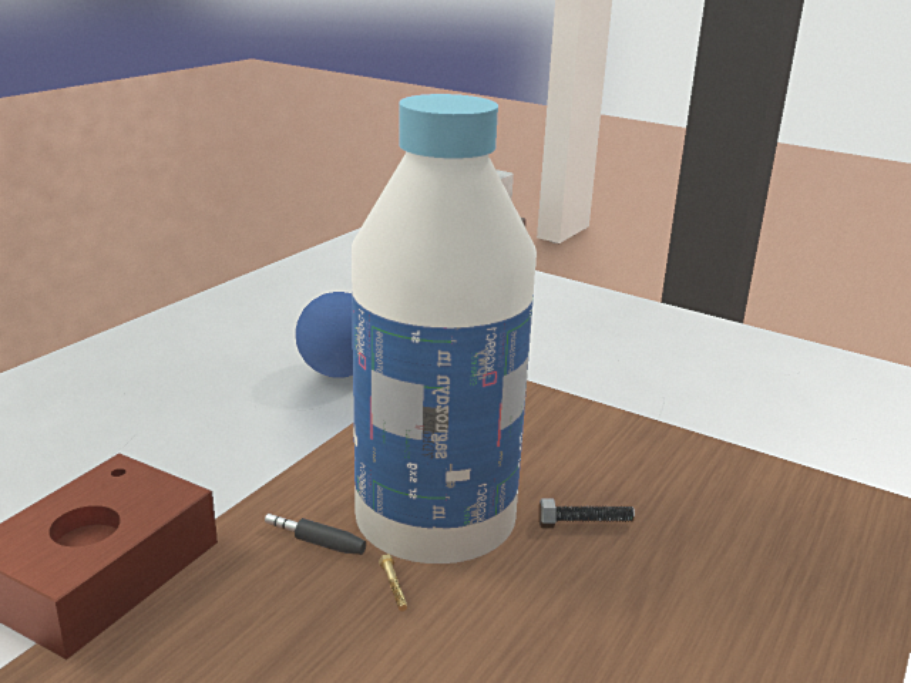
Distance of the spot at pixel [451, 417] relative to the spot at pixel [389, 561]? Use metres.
0.06
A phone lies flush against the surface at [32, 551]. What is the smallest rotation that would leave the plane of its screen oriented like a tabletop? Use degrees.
0
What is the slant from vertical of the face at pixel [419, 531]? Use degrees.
1
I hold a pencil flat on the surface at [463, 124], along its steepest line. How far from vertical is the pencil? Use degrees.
0
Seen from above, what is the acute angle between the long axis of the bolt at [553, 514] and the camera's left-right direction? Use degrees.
3
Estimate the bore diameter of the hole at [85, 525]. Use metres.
0.02
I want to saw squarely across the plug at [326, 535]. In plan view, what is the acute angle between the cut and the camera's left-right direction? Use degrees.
68
